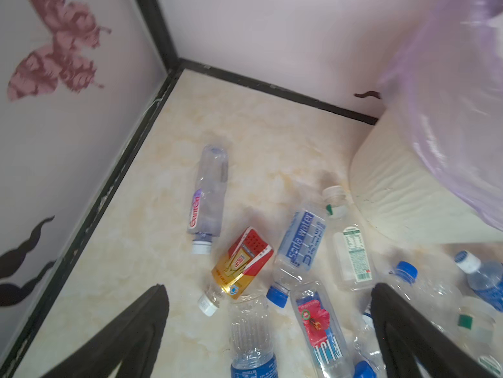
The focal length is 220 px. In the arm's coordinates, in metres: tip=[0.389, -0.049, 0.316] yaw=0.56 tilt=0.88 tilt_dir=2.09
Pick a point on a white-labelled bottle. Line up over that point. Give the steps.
White-labelled bottle: at (357, 277)
Where the gripper would land: (256, 283)
Offset right in the picture ≈ 0.152 m
Offset up in the picture ≈ 0.007 m
Picture right, in the arm's axes = (cos(yaw), sin(yaw)) = (cos(0.56), sin(0.56)) = (0.847, 0.531)
Picture up, in the arm's axes = (-sin(yaw), cos(yaw)) = (-0.531, 0.847)
Move = offset right · picture right + offset up · picture up = 0.152 · (0.847, 0.531) + 0.007 · (-0.531, 0.847) = (0.125, 0.087) m
New position = tip + move = (0.389, -0.049) + (0.125, 0.087) = (0.514, 0.038) m
Distance to move = √(0.125² + 0.087²) = 0.152 m
Lined up already (within 0.02 m)? 0.152 ≥ 0.02, so no
